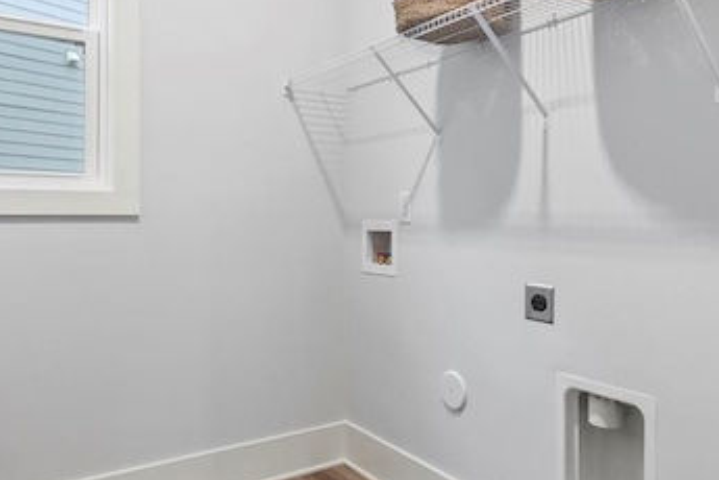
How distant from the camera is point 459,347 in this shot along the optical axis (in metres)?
1.93

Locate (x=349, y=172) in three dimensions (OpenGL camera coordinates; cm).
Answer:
(-4, 27, -245)

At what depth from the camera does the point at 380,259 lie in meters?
2.32

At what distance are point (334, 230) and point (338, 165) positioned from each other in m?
0.26

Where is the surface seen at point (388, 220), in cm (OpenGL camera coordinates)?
(11, 7, -223)

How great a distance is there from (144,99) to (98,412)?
104 centimetres

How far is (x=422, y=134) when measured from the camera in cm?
206

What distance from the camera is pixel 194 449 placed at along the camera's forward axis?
220 centimetres

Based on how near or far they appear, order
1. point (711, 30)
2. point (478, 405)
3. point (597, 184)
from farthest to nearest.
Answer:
point (478, 405) > point (597, 184) > point (711, 30)

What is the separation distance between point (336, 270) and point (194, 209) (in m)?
0.62

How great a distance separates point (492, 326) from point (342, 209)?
907mm

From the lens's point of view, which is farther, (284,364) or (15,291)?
(284,364)

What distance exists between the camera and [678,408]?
4.33 ft

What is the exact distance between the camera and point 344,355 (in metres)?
2.51

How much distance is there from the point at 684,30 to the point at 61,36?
182 cm

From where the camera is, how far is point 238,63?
7.40 feet

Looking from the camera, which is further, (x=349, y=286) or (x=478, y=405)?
(x=349, y=286)

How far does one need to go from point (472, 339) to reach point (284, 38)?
1.34 metres

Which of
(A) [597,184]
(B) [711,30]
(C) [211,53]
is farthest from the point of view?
(C) [211,53]

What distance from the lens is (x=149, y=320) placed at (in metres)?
2.11

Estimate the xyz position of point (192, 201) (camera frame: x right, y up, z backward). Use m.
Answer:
(-0.58, 0.14, -2.18)

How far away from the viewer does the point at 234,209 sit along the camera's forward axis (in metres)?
2.26
